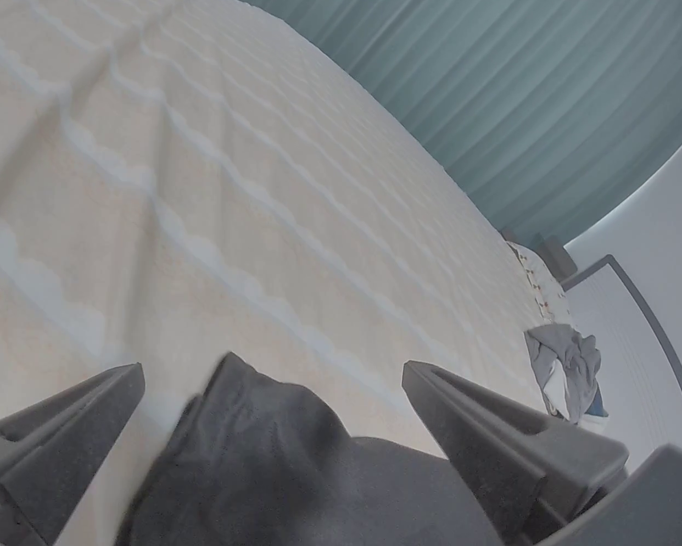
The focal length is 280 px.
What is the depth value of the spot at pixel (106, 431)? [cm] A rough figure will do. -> about 6 cm
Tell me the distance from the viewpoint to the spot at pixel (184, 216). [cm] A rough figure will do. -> about 14 cm
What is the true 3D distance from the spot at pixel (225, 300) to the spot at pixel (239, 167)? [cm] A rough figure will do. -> about 11 cm
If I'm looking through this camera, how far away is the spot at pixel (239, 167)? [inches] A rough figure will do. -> about 8 in
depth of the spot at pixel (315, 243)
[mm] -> about 224 mm
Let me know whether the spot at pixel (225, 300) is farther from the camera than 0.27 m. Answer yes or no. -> no
